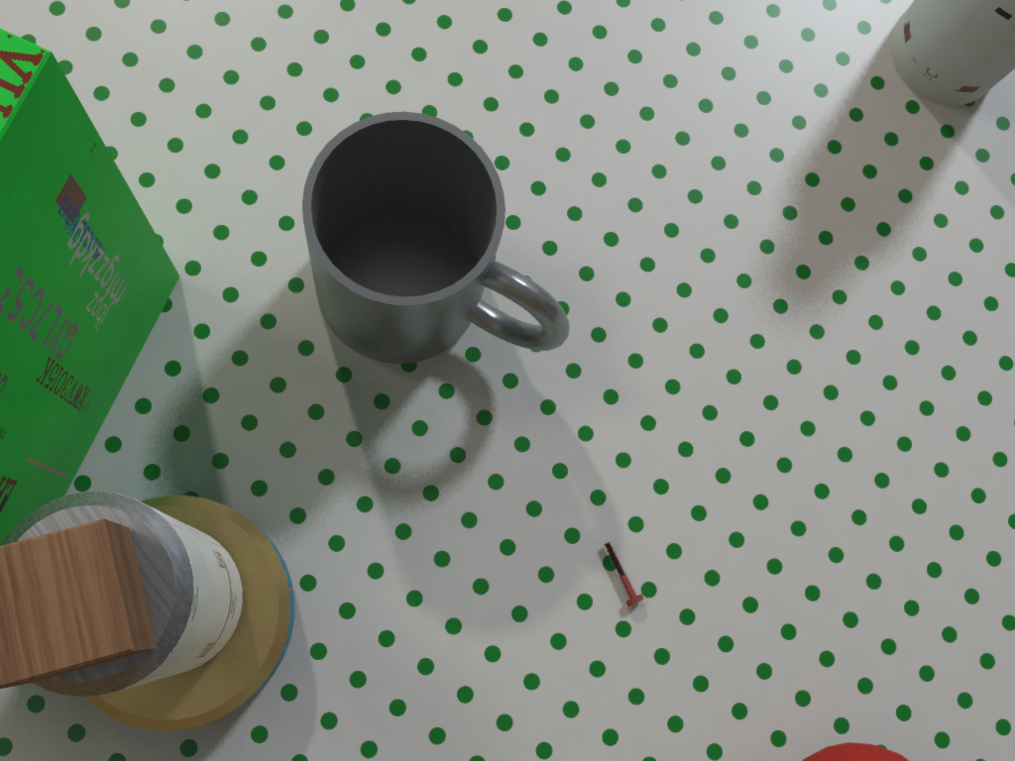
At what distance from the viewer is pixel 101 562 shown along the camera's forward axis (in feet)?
0.96

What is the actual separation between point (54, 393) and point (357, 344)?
0.12m

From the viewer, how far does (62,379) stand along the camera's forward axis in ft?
1.39

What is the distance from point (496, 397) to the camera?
0.52 metres

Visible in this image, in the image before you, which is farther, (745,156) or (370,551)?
(745,156)

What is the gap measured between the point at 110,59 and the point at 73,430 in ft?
0.55

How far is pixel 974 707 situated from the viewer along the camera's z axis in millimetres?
512

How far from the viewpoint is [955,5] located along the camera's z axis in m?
0.51

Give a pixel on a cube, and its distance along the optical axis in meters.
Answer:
(70, 602), 0.290 meters

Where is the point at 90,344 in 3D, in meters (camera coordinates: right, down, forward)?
(-0.146, -0.013, 0.437)

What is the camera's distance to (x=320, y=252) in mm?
418

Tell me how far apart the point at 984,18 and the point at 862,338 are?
0.14 meters

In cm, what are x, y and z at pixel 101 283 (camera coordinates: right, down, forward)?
(-13.7, -3.3, 42.0)

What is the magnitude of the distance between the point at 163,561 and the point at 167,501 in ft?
0.46

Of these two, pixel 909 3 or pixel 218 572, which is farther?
pixel 909 3

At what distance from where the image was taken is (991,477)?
531mm

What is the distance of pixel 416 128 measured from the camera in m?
0.44

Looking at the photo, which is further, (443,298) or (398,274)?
(398,274)
